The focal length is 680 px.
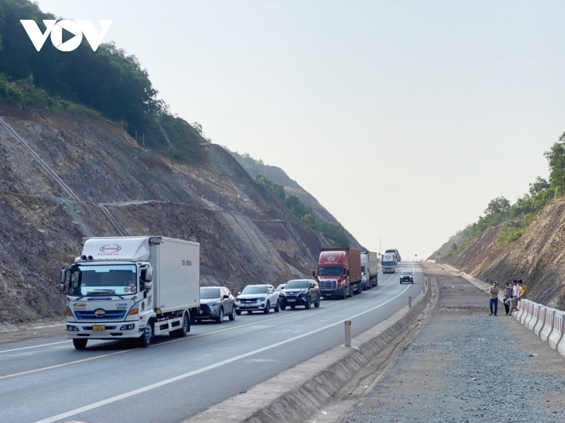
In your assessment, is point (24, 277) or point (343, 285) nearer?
point (24, 277)

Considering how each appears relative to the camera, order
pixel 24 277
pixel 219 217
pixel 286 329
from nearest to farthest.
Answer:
pixel 286 329 < pixel 24 277 < pixel 219 217

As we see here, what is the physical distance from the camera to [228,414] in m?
9.93

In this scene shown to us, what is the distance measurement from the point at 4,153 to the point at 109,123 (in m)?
23.2

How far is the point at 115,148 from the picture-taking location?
207 feet

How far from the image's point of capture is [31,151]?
5001cm

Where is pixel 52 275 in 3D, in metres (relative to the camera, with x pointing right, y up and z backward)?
(-11.89, -3.31, -35.25)

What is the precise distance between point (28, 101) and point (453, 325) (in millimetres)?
43084

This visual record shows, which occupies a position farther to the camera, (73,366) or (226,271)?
(226,271)

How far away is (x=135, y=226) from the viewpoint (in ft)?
171

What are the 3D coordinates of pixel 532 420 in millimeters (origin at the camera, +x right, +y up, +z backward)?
(3401, -2844, -9280)

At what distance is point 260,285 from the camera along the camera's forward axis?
4031 centimetres

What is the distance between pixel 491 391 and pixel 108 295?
1131 cm

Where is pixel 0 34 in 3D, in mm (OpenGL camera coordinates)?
(-27390, 17267, -66384)

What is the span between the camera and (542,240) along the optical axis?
6221cm

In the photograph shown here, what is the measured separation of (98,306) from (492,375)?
10801mm

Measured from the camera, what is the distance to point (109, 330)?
19.1 metres

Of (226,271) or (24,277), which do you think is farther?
(226,271)

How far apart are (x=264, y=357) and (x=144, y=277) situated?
14.0 feet

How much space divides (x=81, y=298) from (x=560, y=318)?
43.0ft

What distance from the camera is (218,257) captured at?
6078 cm

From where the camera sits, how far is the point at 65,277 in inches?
752

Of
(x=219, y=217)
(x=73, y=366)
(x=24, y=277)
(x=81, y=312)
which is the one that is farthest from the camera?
(x=219, y=217)
